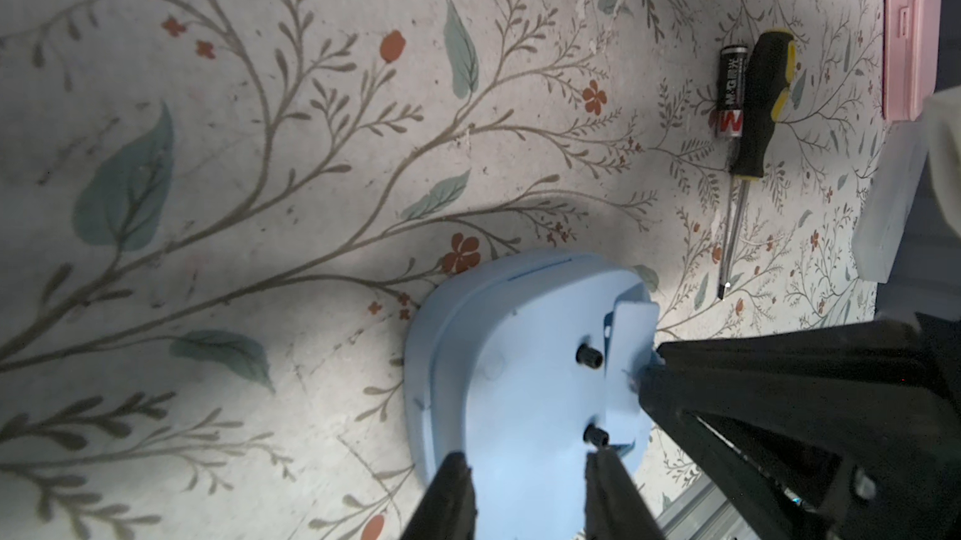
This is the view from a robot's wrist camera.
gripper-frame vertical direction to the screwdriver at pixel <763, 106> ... up
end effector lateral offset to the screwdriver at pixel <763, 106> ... 13.7 centimeters right
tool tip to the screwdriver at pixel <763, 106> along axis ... 18.4 centimeters
